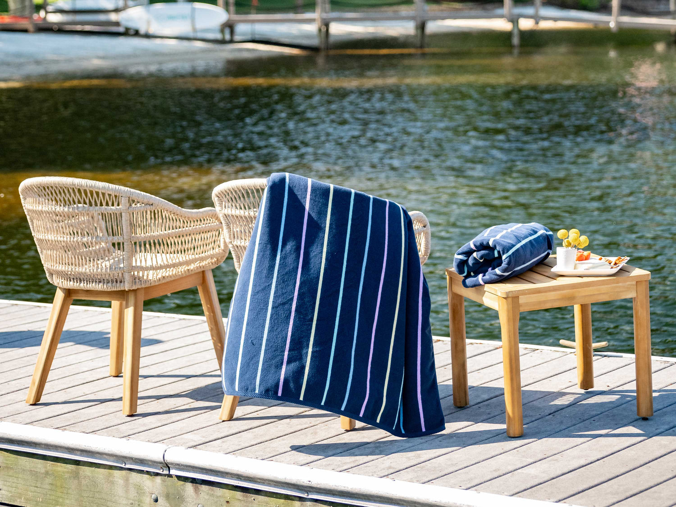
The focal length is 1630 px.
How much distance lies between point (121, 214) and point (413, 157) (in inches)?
466

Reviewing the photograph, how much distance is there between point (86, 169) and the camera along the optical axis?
671 inches

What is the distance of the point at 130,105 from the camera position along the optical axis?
2508 centimetres

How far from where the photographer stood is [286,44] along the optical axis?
4119cm

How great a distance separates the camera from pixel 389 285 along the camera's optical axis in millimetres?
5008

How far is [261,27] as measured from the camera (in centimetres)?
4523

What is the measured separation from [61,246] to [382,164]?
11172 millimetres

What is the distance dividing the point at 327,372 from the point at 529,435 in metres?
0.67

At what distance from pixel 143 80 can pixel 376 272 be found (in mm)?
26523

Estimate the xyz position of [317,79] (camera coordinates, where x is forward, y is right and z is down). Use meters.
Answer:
(29.62, -0.36, -3.16)

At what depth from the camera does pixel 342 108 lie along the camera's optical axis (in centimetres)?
2339

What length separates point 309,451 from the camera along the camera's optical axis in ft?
16.0

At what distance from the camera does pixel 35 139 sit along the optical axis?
20.2 metres

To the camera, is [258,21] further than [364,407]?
Yes

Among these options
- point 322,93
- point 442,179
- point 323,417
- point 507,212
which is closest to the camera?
point 323,417

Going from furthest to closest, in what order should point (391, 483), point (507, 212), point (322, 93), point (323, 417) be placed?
point (322, 93)
point (507, 212)
point (323, 417)
point (391, 483)

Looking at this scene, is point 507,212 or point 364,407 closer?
point 364,407

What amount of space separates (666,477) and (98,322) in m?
3.73

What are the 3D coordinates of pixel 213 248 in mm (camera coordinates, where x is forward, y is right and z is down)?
(5942, -453, -18)

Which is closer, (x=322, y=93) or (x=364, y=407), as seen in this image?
(x=364, y=407)

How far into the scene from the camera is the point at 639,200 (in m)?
13.1

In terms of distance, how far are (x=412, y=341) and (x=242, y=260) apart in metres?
0.76

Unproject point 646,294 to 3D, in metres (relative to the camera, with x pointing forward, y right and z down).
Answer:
(5.03, 0.95, 0.13)
